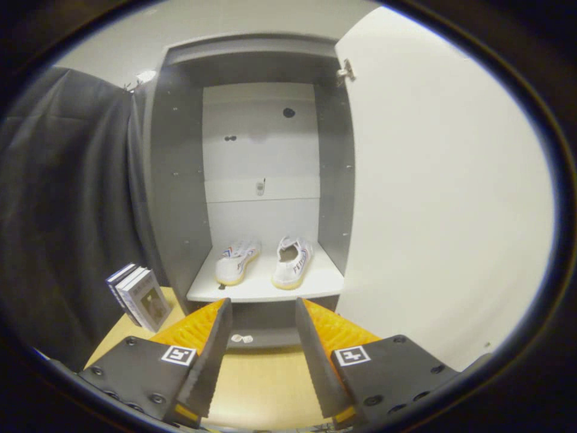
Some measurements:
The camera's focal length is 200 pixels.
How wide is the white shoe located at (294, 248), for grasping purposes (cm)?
6.4 cm
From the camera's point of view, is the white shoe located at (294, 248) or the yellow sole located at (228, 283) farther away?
the white shoe
